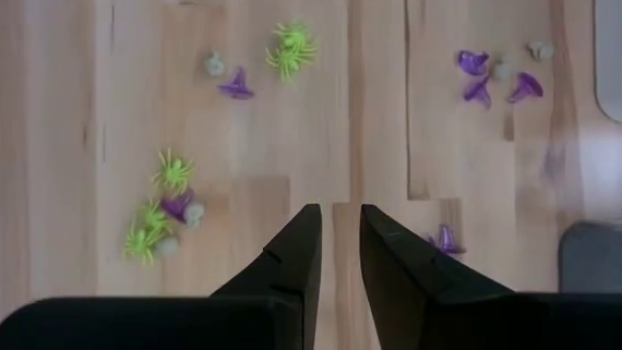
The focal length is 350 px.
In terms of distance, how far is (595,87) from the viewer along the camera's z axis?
27.6 centimetres

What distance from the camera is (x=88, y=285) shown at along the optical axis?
24.5 centimetres

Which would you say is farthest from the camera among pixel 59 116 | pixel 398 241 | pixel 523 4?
pixel 523 4

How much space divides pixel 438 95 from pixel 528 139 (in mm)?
81

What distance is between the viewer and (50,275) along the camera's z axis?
24.2cm

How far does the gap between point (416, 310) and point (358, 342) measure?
222mm

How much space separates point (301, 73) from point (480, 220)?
17.5 cm

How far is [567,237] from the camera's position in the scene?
0.273 metres

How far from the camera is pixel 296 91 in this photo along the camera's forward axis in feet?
0.835

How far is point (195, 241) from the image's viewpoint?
0.823 feet

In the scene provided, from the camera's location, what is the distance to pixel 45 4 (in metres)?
0.237

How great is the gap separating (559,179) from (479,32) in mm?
132

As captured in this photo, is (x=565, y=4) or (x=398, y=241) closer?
(x=398, y=241)

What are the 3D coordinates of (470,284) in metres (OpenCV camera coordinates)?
(0.028, 0.019, 0.063)

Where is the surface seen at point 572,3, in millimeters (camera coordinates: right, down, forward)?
(208, -136, 273)

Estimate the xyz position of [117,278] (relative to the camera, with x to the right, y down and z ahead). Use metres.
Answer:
(-0.134, 0.072, 0.246)

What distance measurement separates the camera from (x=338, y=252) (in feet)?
0.856

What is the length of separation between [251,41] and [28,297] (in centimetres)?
23.2

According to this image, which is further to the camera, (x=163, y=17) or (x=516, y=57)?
(x=516, y=57)

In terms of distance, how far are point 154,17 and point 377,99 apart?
0.168 metres

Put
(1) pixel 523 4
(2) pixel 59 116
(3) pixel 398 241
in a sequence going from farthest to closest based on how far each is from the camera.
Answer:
(1) pixel 523 4, (2) pixel 59 116, (3) pixel 398 241

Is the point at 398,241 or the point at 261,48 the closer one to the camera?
the point at 398,241

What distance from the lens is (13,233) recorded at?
0.239m
